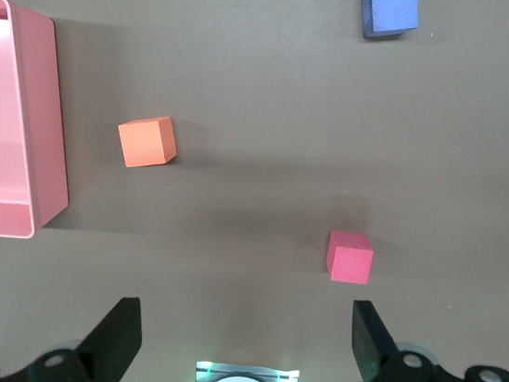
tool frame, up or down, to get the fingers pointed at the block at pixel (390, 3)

up

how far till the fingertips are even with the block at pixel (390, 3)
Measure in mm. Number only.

318

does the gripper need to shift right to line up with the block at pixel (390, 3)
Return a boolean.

true

